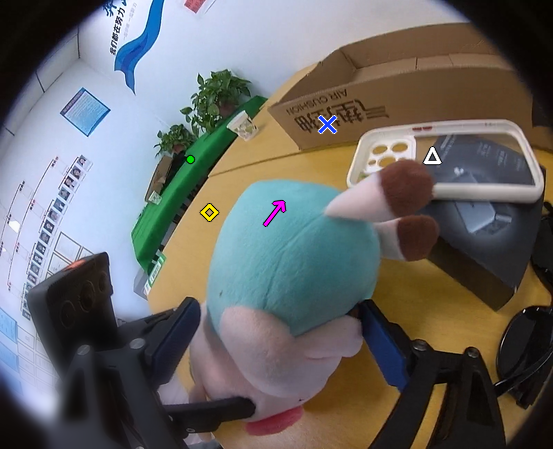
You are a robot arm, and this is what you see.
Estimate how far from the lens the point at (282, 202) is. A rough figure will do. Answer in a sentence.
That's 9 centimetres.
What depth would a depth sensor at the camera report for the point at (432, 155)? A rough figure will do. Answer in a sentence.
That's 12 centimetres.
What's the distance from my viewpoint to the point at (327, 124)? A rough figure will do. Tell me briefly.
Roughly 23 centimetres from the viewpoint.
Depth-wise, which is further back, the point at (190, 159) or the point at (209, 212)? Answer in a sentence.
The point at (190, 159) sits farther back.
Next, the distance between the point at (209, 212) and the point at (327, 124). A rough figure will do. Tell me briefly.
Approximately 34 centimetres.
